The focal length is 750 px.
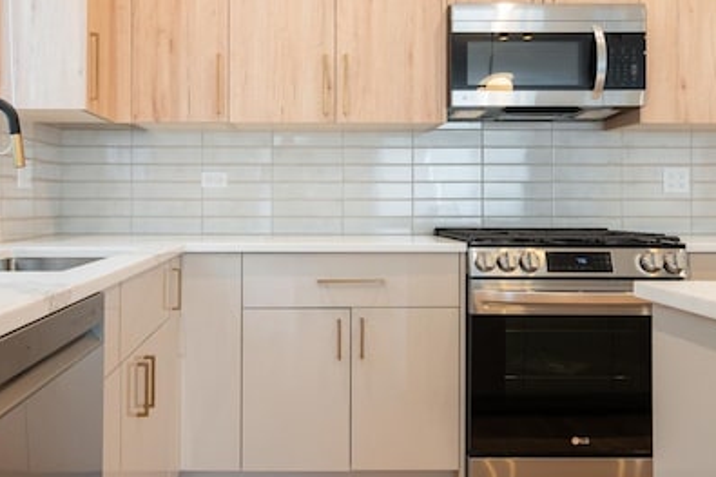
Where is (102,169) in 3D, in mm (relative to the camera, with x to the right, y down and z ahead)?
(-1087, -293, 3119)

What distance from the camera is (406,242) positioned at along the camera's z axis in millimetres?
2728

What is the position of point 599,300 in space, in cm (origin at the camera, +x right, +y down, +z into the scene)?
(81, 21, 260)

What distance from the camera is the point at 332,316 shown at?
2580 mm

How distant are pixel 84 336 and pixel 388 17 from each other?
1861mm

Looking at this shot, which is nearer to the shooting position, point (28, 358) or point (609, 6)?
point (28, 358)

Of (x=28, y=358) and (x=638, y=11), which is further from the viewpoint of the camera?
(x=638, y=11)

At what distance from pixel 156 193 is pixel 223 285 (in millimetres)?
792

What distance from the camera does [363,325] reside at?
8.46 ft

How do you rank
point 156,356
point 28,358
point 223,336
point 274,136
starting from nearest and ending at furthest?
1. point 28,358
2. point 156,356
3. point 223,336
4. point 274,136

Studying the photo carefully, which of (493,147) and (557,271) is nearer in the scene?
(557,271)

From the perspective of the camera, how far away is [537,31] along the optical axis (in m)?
2.81

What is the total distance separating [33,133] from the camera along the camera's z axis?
2769mm

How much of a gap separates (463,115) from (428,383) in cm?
102

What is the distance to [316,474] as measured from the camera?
2661mm

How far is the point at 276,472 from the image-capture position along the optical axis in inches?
104

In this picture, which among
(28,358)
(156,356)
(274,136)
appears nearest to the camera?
(28,358)

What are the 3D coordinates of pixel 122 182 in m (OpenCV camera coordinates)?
(-1.00, -0.24, 3.13)

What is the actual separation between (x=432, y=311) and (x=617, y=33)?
4.12 feet

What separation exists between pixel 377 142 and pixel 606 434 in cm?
143

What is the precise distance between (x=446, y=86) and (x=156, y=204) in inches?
51.0

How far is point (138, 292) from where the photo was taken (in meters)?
1.91

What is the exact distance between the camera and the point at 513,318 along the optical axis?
2.58m
